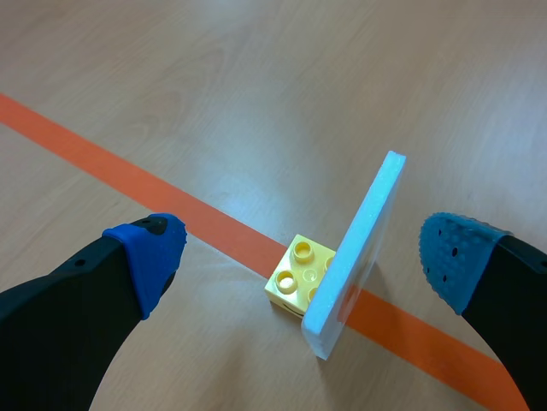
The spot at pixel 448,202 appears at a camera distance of 7 inches.
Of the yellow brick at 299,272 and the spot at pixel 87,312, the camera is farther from the yellow brick at 299,272.
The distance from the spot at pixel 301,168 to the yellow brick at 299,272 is 3 inches.
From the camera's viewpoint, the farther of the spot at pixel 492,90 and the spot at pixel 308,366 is the spot at pixel 492,90.
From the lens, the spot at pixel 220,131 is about 9 inches away.
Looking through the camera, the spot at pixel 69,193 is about 8 inches away.
